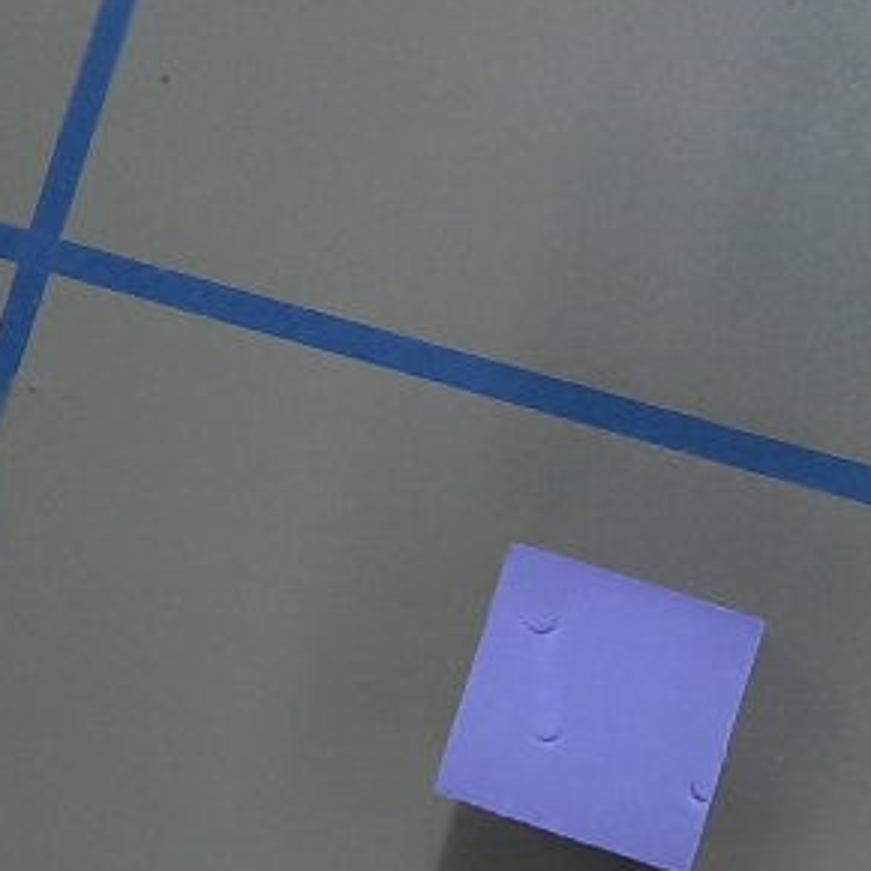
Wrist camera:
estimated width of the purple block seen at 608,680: 6.0 cm
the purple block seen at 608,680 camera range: 31.6 cm
